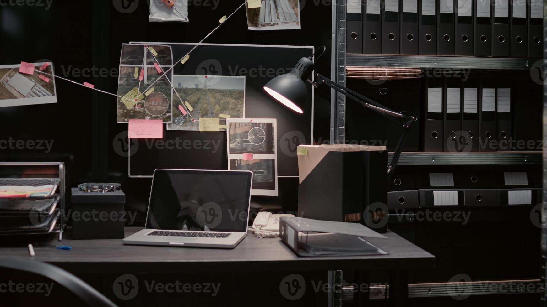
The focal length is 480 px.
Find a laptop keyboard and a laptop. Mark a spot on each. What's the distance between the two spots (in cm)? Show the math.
Laptop keyboard: pixel (190, 233), depth ~ 169.0 cm
Laptop: pixel (196, 209), depth ~ 180.2 cm
Offset in the image plane ~ 7.2 cm
Depth offset = 180.2 - 169.0 = 11.2 cm
Distance = sqrt(offset in the image plane**2 + depth offset**2) = sqrt(7.2**2 + 11.2**2) = 13.3 cm
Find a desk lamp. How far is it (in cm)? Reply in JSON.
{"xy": [299, 96], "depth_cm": 170.8}
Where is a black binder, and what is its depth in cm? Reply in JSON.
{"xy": [470, 113], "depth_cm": 188.8}
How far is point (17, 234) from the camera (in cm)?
159.5
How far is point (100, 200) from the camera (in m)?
1.644
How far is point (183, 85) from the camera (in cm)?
195.3
